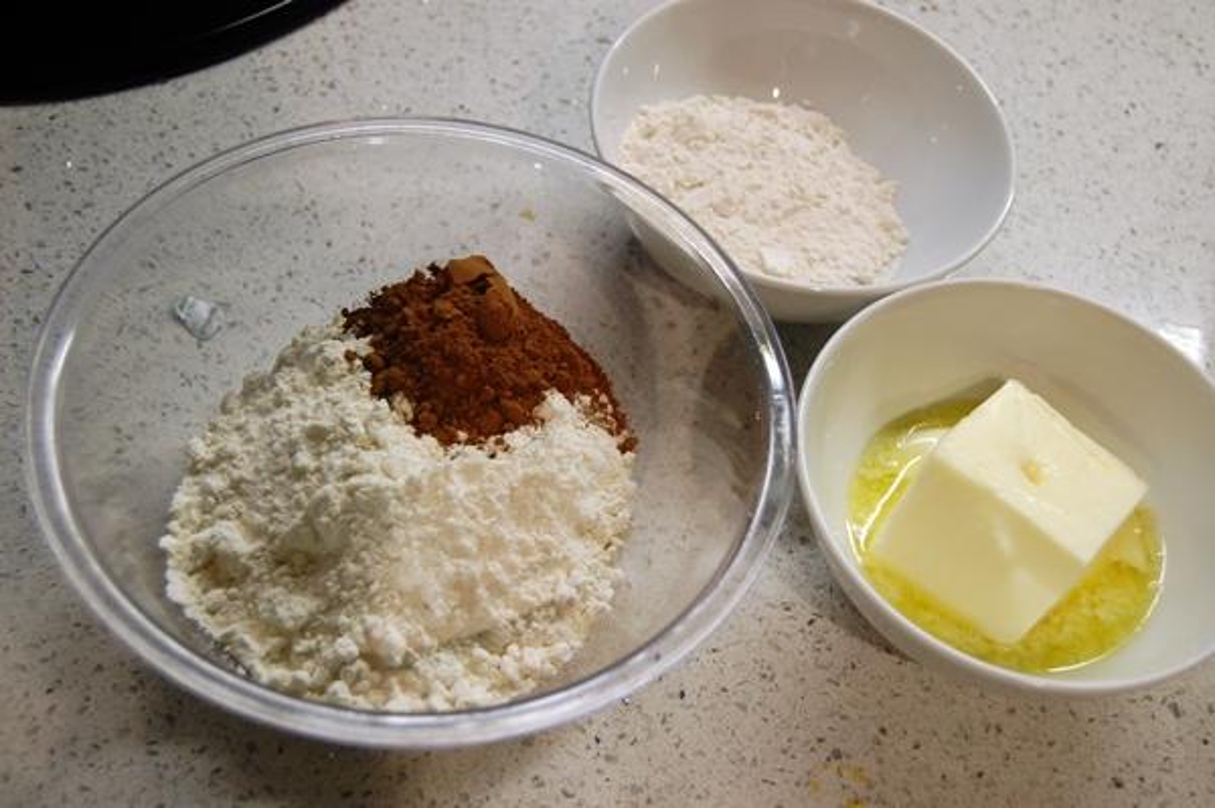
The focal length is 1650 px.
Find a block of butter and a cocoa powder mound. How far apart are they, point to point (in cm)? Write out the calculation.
Block of butter: at (1007, 513), depth ≈ 46.6 cm
Cocoa powder mound: at (472, 355), depth ≈ 47.2 cm
Offset across the image ≈ 15.8 cm
Depth offset = 47.2 − 46.6 = 0.6 cm
Distance = √(offset across the image² + depth offset²) = √(15.8² + 0.6²) = 15.8 cm
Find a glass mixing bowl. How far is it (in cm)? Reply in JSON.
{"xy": [318, 266], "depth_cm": 53.2}
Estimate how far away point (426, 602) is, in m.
0.440
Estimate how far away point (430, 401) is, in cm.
46.6
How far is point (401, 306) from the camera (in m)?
0.483
